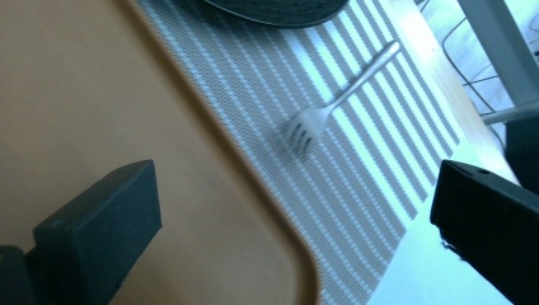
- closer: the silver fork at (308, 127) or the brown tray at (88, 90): brown tray
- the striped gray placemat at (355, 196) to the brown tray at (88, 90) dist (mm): 172
